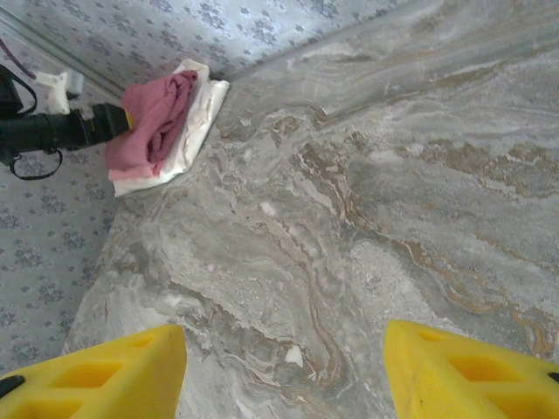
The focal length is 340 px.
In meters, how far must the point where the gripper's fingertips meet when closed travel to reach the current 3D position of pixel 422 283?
0.223

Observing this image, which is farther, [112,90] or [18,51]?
[112,90]

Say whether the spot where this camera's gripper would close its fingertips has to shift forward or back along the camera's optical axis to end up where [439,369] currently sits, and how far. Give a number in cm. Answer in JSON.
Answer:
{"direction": "back", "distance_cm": 2.9}

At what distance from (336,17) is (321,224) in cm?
31.4

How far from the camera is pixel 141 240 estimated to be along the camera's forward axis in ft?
1.985

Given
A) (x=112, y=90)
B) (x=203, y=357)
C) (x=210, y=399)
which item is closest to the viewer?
(x=210, y=399)

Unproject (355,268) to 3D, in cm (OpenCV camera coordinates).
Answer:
(7.1, 5.6, 32.5)

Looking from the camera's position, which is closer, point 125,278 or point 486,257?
point 486,257

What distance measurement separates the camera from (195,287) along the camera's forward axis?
462 millimetres

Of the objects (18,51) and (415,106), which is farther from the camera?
(18,51)

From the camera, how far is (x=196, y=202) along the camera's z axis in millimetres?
541

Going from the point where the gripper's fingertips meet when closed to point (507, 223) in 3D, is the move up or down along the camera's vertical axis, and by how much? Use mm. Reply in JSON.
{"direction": "up", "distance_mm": 25}

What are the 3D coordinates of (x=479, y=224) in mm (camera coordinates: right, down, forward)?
(160, 12, 271)

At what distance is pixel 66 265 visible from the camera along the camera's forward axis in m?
0.716

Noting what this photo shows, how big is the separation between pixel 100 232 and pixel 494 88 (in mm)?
776

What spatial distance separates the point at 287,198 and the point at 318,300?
135 mm

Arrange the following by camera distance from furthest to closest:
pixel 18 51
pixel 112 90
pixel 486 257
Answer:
pixel 112 90
pixel 18 51
pixel 486 257

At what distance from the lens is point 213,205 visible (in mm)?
508

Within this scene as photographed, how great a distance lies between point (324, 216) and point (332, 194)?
0.026m

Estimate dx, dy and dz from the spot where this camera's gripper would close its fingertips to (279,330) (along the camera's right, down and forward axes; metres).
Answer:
(-0.003, 0.089, 0.258)

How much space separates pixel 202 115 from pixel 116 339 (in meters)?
0.396

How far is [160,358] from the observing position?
3.07 inches

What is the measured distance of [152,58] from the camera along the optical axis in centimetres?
67.5

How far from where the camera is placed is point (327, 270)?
343mm

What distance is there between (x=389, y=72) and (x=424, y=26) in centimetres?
6.4

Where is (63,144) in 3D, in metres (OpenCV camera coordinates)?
(-0.356, -0.107, 0.553)

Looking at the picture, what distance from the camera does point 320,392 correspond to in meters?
0.299
